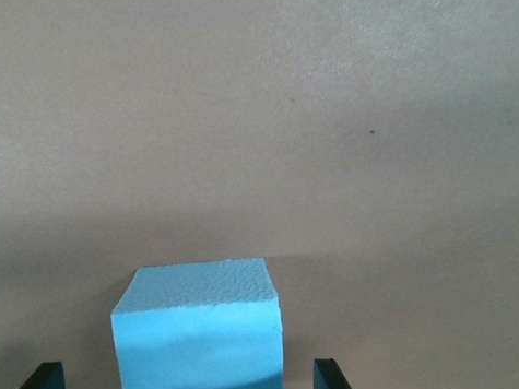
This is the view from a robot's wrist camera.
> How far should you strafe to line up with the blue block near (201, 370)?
Compared with the fingertips, the blue block near (201, 370) sits off to the side by 0.2 inches right.
